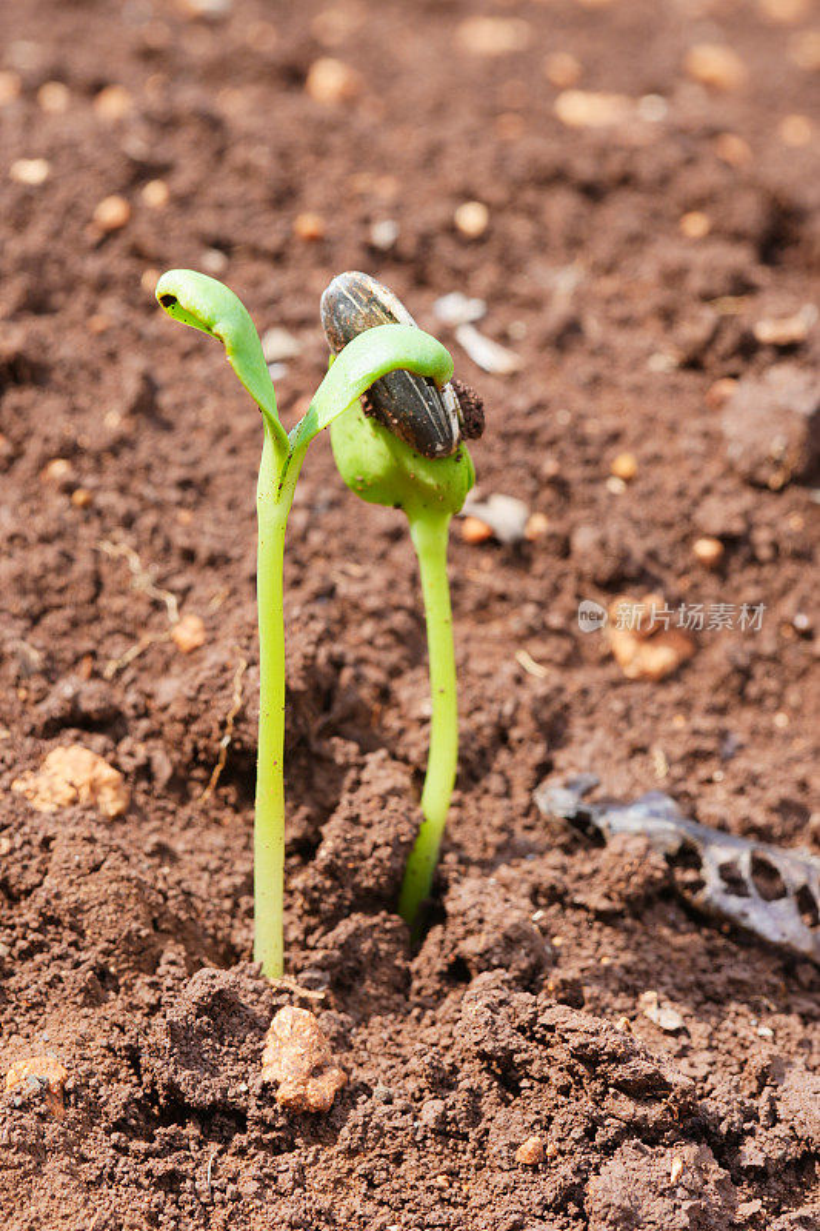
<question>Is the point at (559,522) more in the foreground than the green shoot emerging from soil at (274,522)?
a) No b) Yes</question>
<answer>a)</answer>
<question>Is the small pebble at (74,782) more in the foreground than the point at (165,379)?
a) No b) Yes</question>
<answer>b)</answer>
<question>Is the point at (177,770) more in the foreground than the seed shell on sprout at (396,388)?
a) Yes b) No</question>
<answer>b)</answer>
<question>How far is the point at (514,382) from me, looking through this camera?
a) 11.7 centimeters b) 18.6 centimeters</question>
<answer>b)</answer>
